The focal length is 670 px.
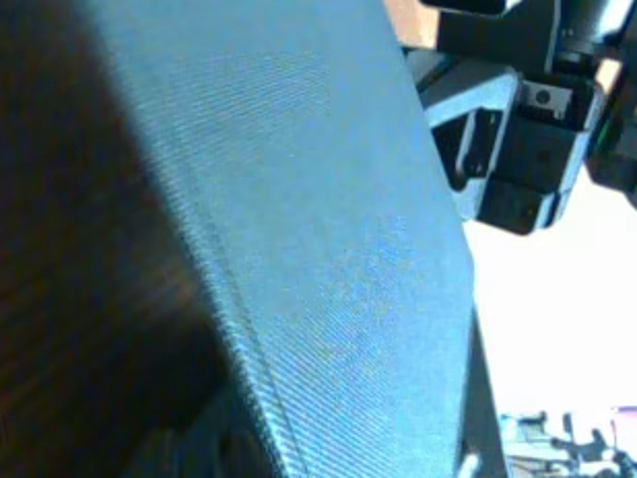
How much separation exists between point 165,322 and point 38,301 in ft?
0.187

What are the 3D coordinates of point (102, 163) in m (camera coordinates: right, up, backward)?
(-0.063, 0.022, -0.188)

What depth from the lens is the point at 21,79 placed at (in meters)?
0.161

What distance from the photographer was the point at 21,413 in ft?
0.470

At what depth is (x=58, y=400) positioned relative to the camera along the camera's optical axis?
0.511 feet

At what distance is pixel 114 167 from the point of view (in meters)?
0.194

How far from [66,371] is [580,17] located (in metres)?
0.283

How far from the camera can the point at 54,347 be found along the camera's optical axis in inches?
6.19

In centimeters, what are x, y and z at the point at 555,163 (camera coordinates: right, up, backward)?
(9.4, 3.1, -29.2)

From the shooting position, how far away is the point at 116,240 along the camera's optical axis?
18.9 cm

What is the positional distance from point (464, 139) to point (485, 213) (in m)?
0.038

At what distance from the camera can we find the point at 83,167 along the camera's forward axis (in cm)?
18.0

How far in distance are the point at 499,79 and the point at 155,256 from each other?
0.513 feet

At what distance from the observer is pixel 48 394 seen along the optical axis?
0.153m

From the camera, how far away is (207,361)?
228mm

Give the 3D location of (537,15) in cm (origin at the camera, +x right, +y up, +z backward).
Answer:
(8.8, 9.2, -29.1)
